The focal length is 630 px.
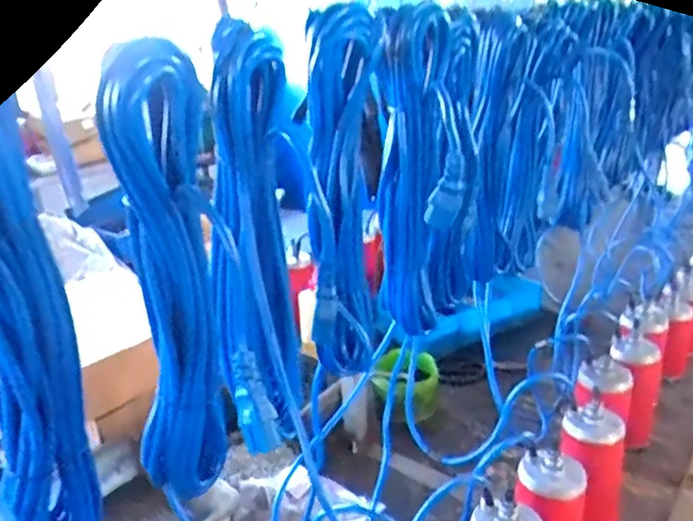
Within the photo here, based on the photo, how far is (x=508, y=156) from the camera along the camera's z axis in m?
0.78

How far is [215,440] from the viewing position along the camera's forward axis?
0.51m

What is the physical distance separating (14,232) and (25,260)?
17 millimetres

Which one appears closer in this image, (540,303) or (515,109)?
(515,109)

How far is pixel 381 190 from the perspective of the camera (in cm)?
66.3

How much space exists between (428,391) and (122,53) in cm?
82.9

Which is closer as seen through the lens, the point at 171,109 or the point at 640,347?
the point at 171,109

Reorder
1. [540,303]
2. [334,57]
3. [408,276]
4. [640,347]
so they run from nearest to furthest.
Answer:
[334,57]
[408,276]
[640,347]
[540,303]

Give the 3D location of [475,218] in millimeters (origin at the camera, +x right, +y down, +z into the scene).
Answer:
(163, -53, 802)

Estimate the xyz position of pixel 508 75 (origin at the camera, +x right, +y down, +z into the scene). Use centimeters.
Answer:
(19.0, -21.7, 74.4)

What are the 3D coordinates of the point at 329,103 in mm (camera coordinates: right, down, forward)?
(-14, -134, 538)

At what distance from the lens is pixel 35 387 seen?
376 mm

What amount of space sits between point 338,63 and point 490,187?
329mm

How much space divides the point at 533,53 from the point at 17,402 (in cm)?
65.2

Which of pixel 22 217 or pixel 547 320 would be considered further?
pixel 547 320

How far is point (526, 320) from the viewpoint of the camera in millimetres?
1403

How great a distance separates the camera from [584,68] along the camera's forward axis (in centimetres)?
95.2

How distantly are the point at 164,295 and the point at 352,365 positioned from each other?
10.16 inches

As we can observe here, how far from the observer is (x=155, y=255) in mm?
429

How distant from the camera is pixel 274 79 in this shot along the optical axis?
1.499 ft

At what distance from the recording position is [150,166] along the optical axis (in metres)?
0.40

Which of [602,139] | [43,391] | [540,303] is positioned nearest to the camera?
[43,391]

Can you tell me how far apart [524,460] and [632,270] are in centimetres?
67.5
